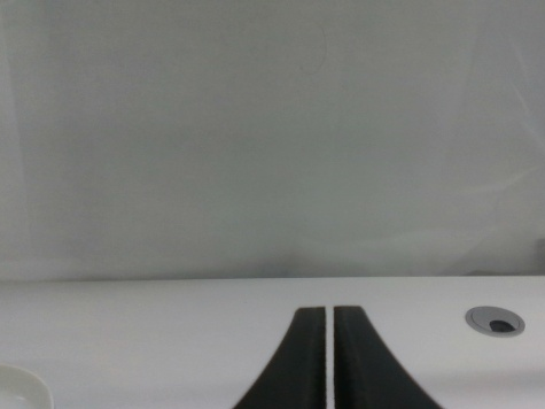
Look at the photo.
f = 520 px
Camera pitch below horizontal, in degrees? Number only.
17
